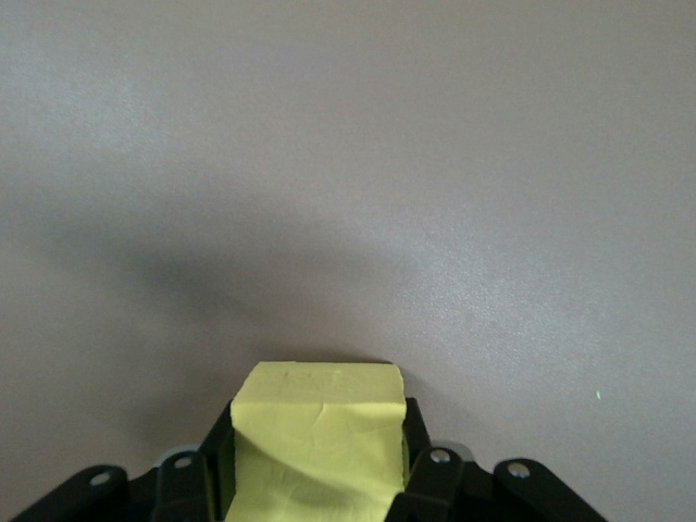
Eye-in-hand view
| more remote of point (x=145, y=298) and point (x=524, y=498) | point (x=145, y=298) |
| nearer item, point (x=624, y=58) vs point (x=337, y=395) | point (x=337, y=395) |
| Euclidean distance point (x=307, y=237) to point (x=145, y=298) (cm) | 7.9 |
